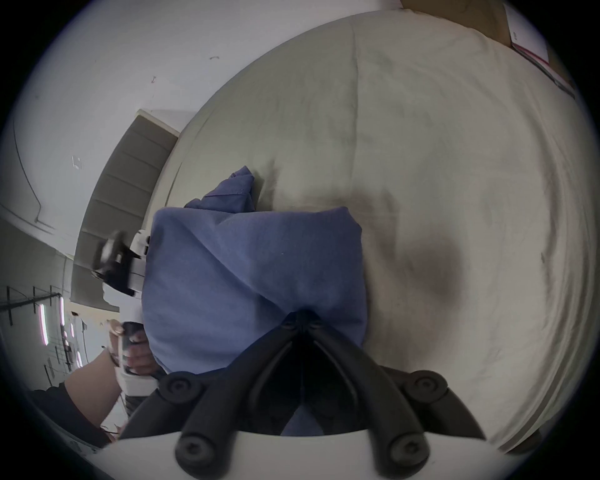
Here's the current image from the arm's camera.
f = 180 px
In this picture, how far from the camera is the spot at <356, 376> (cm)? Roughly 4.9 cm from the viewpoint.
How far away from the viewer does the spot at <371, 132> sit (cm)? It's 11.4 cm away.
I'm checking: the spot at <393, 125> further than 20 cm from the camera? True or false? false
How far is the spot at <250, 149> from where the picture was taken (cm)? It's roughly 19.3 cm from the lens.
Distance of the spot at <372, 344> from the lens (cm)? 8.6 cm from the camera.
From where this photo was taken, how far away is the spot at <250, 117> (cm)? Estimated at 23.2 cm.
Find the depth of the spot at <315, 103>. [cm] It's about 15.8 cm away.
